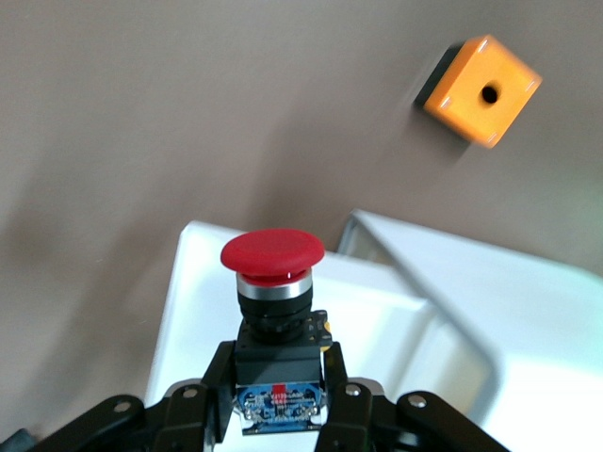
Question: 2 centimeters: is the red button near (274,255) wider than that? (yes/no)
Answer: Yes

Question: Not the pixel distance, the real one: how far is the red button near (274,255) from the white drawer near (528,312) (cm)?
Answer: 22.8 centimeters

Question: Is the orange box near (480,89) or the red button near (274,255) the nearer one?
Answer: The red button

